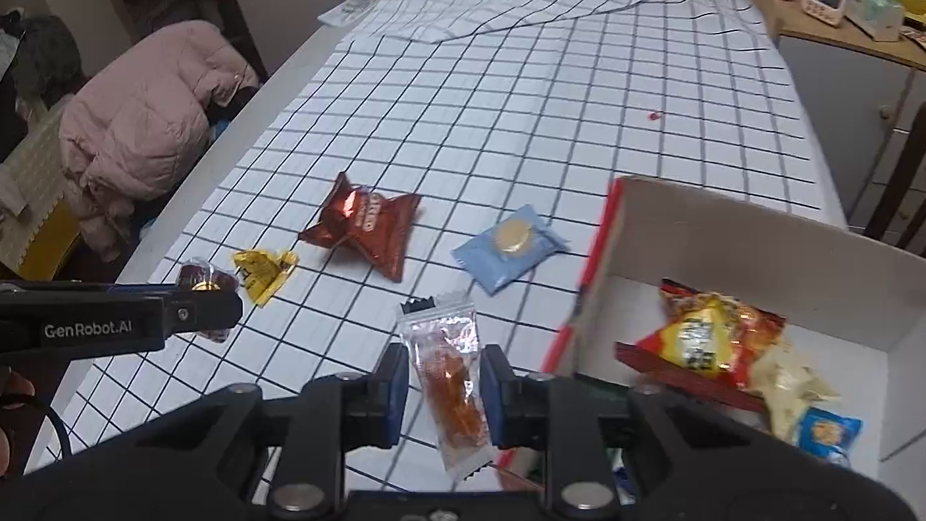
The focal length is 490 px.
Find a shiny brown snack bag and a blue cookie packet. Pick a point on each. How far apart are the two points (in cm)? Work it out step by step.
Shiny brown snack bag: at (362, 219), depth ≈ 42.5 cm
Blue cookie packet: at (493, 266), depth ≈ 41.9 cm
Gap across the image ≈ 12.1 cm
Depth gap = 42.5 - 41.9 = 0.6 cm
Distance = √(gap across the image² + depth gap²) = √(12.1² + 0.6²) = 12.1 cm
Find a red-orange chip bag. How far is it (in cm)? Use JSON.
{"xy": [717, 334], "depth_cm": 27.7}
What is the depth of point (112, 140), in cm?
92.7
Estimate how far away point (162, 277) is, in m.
0.491
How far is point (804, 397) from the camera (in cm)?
25.3
